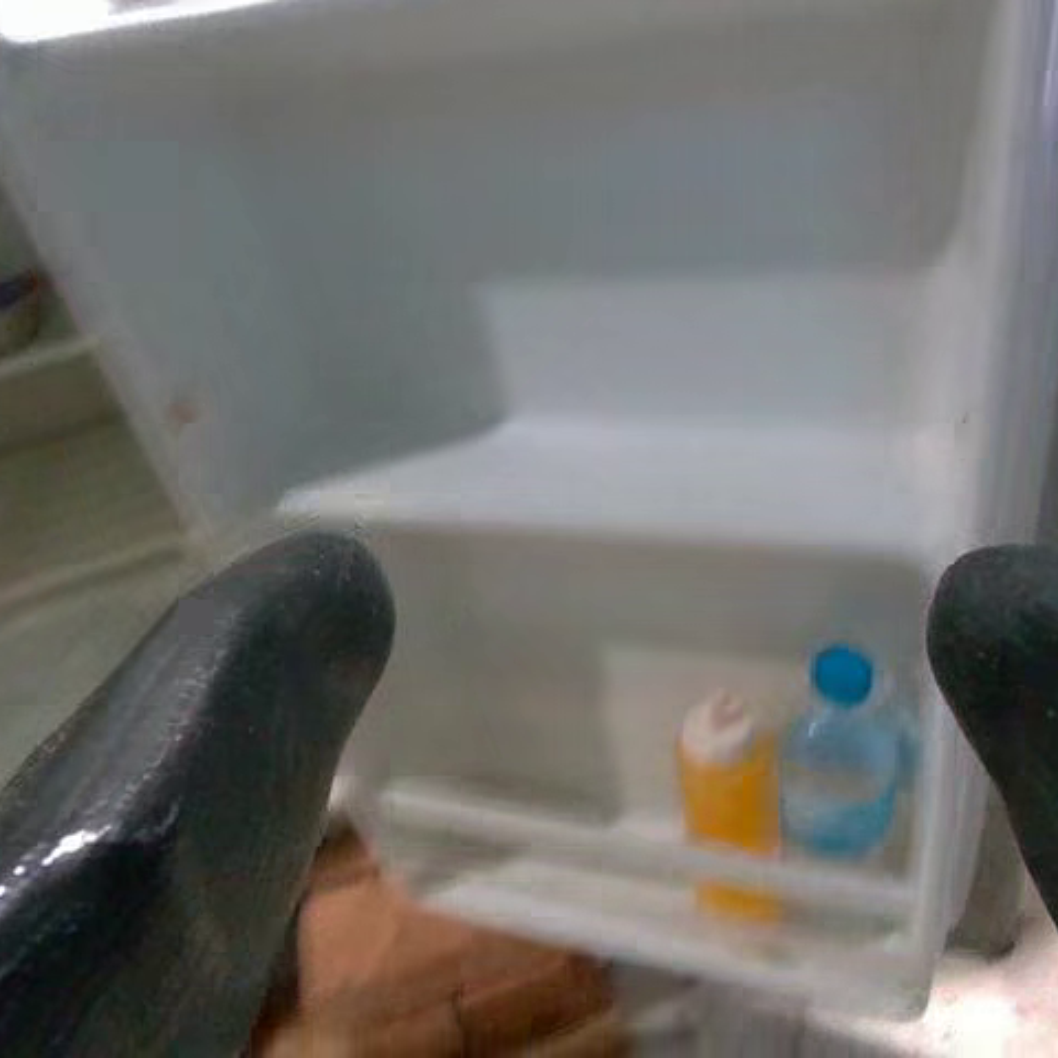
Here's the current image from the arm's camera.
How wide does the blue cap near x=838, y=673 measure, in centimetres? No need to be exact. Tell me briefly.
Looks like 3 centimeters.
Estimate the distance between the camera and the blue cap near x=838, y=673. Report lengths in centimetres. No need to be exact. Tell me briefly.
Maybe 41 centimeters.
